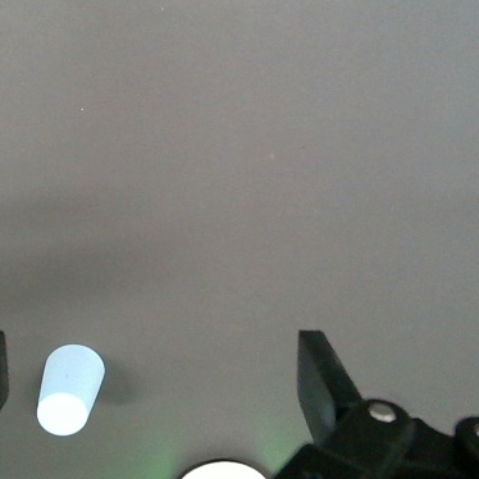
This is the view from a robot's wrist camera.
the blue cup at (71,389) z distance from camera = 561 mm.
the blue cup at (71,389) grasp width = 68 mm.
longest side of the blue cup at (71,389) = 106 mm.
